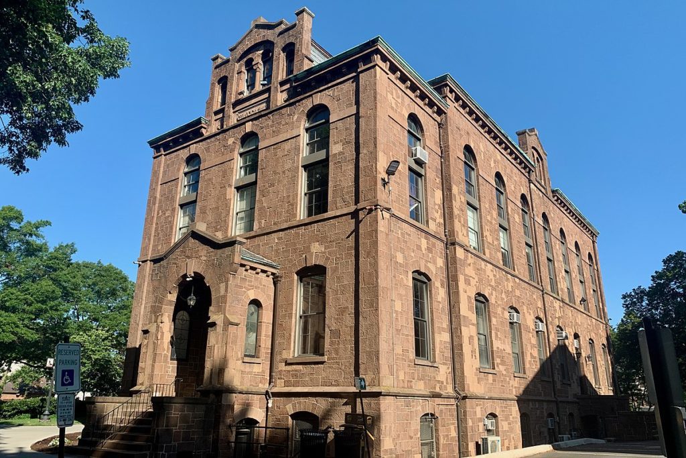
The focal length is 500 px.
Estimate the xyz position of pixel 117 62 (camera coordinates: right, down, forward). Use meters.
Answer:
(-8.69, -6.41, 19.28)

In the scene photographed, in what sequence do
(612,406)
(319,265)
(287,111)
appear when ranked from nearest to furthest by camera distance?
(319,265)
(287,111)
(612,406)

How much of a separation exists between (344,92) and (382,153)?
3.08 meters

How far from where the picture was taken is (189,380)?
59.1ft

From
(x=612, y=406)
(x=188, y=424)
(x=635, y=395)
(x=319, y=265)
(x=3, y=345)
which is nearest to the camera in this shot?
(x=188, y=424)

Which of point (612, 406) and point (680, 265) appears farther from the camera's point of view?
point (680, 265)

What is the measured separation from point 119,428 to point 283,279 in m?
6.41

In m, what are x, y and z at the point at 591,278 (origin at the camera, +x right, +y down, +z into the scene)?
(17.62, 3.52, 35.50)

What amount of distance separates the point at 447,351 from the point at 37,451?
1382 centimetres

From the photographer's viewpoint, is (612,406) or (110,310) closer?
(612,406)

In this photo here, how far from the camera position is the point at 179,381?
1752 cm

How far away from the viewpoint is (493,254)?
2120 centimetres

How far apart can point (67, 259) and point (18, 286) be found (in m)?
5.50

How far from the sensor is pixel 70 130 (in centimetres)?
1891

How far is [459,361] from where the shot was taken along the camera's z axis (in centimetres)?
1662

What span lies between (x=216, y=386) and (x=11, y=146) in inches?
466

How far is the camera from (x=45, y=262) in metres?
38.3

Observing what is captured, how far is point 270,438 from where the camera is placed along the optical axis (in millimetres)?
14648

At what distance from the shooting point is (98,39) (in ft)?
61.8

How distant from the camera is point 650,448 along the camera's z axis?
1984 centimetres

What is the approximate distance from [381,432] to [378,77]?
429 inches

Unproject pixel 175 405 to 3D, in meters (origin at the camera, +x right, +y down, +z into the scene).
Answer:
(-4.35, 4.56, 12.95)

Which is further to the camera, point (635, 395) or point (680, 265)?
point (635, 395)
